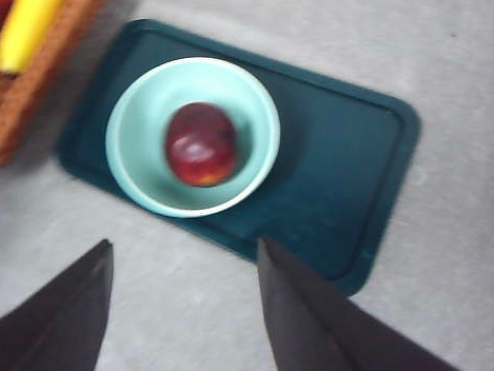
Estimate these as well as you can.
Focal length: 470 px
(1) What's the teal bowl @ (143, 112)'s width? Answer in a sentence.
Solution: The real width of the teal bowl @ (143, 112) is roughly 0.125 m.
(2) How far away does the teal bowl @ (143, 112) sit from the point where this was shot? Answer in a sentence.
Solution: Seen from the camera, the teal bowl @ (143, 112) lies at a depth of 0.373 m.
